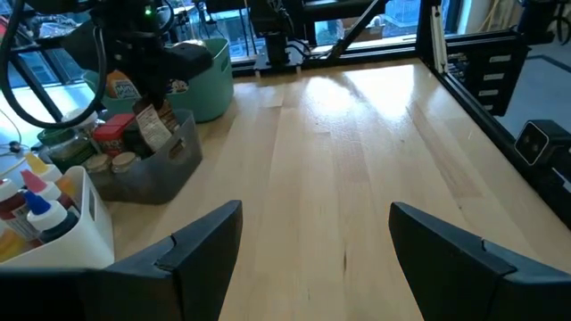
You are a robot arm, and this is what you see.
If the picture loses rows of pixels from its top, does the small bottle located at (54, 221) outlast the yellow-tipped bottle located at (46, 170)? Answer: yes
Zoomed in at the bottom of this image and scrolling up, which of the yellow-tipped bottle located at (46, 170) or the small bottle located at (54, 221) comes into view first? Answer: the small bottle
